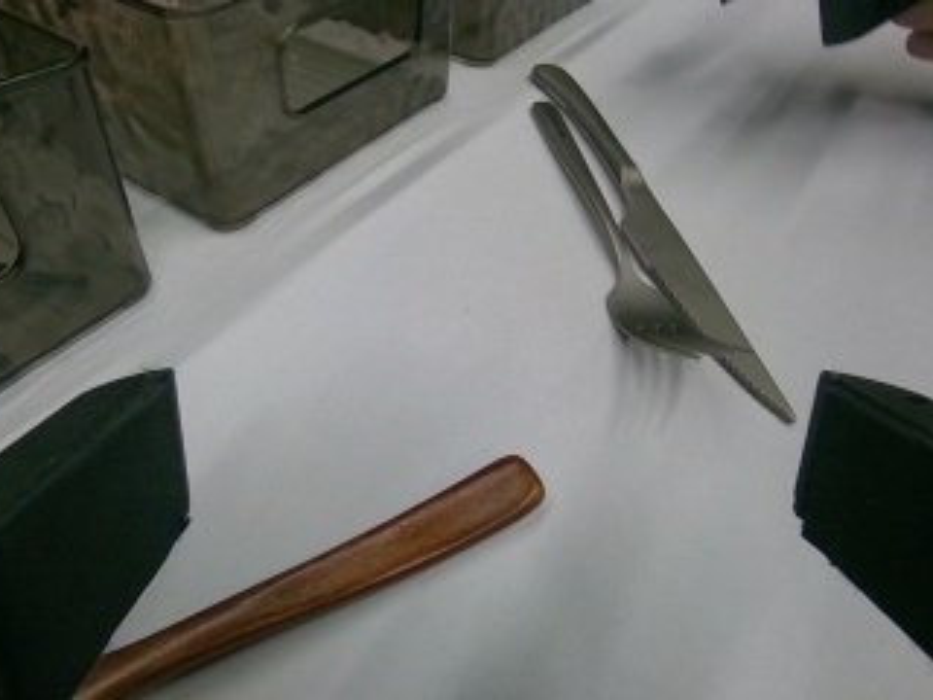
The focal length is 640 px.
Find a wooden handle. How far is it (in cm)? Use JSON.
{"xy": [488, 503], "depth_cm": 16.0}
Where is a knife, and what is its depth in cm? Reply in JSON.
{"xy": [663, 255], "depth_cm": 23.5}
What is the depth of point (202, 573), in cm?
14.9
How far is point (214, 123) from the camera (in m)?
0.203
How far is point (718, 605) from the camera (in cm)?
15.2
